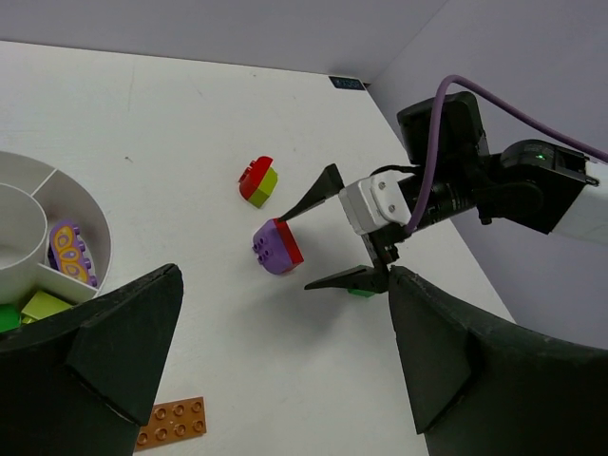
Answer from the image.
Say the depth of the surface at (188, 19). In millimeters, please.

506 mm

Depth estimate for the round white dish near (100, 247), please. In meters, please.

0.299 m

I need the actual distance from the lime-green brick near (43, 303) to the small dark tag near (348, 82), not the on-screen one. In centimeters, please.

73.5 cm

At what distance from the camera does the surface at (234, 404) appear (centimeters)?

36.8 cm

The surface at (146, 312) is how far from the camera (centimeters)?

11.6 cm

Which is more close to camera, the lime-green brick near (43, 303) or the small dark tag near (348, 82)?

the lime-green brick

